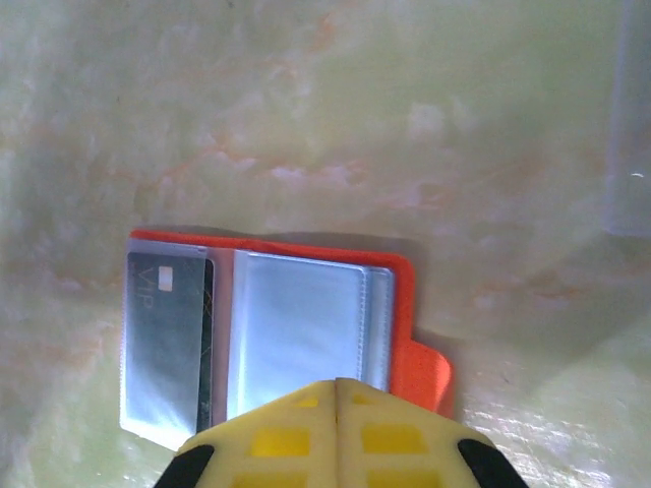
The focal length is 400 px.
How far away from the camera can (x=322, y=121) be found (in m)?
0.158

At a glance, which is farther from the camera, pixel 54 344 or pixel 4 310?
pixel 4 310

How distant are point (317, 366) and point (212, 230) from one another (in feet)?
0.257

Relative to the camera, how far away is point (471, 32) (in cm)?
13.4

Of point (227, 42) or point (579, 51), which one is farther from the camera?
point (227, 42)

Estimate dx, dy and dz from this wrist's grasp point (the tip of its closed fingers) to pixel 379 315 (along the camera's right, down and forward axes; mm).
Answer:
(17, -10, 52)

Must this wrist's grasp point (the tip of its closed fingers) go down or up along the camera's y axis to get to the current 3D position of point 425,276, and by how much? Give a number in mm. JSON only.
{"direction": "up", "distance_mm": 25}

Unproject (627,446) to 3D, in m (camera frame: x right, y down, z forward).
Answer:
(0.091, 0.062, 0.120)

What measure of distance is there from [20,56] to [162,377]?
21.4 centimetres

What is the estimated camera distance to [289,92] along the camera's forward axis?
0.537 feet

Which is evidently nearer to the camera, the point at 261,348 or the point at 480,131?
the point at 480,131

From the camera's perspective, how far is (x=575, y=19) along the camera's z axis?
0.400ft

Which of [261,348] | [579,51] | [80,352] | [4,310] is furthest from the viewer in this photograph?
[4,310]

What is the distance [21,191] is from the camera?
242mm

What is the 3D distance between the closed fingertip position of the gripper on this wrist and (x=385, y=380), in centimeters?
5.9

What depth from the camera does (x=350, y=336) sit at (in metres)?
0.150

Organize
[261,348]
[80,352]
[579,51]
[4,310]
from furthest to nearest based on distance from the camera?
[4,310]
[80,352]
[261,348]
[579,51]

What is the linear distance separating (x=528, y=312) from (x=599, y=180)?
0.047m

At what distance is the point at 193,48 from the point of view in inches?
7.23

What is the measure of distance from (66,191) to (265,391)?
165mm

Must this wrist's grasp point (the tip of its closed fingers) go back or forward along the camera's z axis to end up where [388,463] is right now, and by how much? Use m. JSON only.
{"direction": "back", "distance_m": 0.033}

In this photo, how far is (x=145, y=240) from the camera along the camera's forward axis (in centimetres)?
19.4

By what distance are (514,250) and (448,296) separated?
0.088 feet

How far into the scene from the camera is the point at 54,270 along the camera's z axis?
0.232 m

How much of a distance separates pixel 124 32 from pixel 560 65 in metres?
0.202

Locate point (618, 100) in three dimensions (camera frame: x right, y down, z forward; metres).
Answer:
(0.087, -0.043, 0.118)

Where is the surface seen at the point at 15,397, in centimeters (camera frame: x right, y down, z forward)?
(-20.1, 9.8, 25.3)
